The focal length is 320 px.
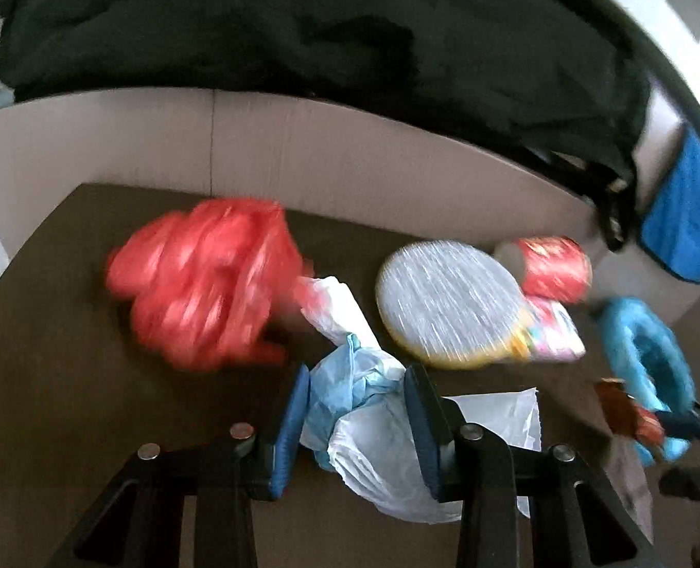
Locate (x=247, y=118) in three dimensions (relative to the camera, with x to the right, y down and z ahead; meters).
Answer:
(-0.083, -0.134, 0.221)

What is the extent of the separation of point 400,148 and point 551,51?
154 mm

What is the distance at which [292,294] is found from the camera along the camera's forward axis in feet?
0.50

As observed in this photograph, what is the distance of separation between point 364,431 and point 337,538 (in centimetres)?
7.1

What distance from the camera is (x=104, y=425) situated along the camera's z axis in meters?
0.12

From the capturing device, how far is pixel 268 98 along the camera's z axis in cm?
21.0

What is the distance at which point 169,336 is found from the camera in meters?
0.13

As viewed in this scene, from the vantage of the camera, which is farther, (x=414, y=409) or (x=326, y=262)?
(x=326, y=262)

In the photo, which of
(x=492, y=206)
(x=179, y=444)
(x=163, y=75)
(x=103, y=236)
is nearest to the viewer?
(x=179, y=444)

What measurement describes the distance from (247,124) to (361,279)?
6.17 inches

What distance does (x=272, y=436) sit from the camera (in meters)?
0.07

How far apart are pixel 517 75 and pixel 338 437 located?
0.25 meters

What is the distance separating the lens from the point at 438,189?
0.26 m

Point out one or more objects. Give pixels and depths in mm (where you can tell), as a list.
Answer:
- dark brown table (46, 404)
- blue-lined bin (648, 352)
- silver glitter disc (450, 296): 207 mm
- red paper cup (553, 268): 238 mm
- red plastic bag (205, 280): 132 mm

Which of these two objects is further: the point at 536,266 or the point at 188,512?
the point at 536,266

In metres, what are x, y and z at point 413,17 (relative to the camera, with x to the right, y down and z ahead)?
(0.040, -0.172, 0.147)

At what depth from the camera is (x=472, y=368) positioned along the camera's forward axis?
20.2cm

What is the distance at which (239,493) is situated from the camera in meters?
0.05
